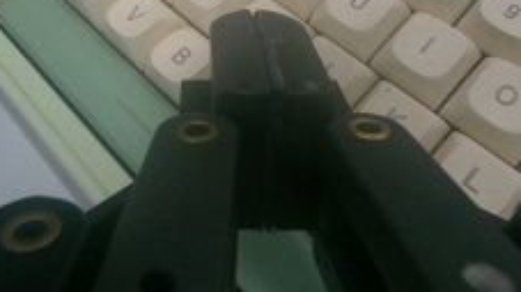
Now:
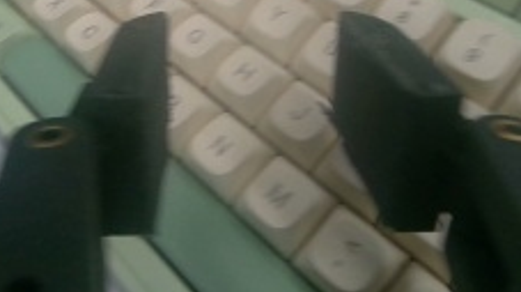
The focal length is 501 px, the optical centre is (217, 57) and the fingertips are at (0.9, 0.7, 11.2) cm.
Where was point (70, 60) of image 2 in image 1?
[72, 8]
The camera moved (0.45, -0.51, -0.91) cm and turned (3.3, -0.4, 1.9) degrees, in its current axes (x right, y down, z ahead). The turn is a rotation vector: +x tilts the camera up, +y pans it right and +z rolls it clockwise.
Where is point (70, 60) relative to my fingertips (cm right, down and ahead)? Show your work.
Same point in image 1: (72, 8)
Lens distortion: small
With the camera's turn undone = (72, 8) rotated by (-3.3, 0.4, -1.9) degrees = (75, 42)
Disparity in y = 42 - 60 = -18 px
Pixels from centre = 42 - 57 = -15 px
Depth = (focal length * move down - pixels from centre * move ahead) / disparity = (501 * (-0.51) - (-15) * (-0.91)) / (-18) = (-255.51 - 13.65) / (-18) = -269.16 / (-18) = 15.0 cm
Right of the camera = (x - centre x) * depth / focal length = (70 - 217) * 15.0 / 501 = -4.4 cm
Down from the camera = (y - centre y) * depth / focal length = (60 - 57) * 15.0 / 501 = 0.1 cm
From the fingertips = (right, down, depth) - fingertips = (-4.4, 0.1, 15.0) - (0.9, 0.7, 11.2) = (-5.3, -0.6, 3.8) cm
Would closing now pinch that exact spot? no
